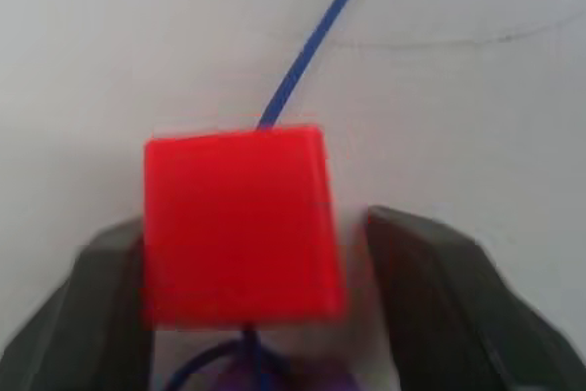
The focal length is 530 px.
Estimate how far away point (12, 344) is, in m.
0.068
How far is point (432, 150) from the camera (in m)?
0.108
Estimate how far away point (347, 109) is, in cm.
11.2
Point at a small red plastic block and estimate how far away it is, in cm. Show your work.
Location: (240, 240)
Edge pixels: (230, 132), (247, 323)
Size in the image = √((247 - 230)² + (323 - 132)²) = 192 px
Real size ≈ 3.0 cm
Depth = focal length × real size / size in the image = 530 × 3.0 / 192 = 8.3 cm
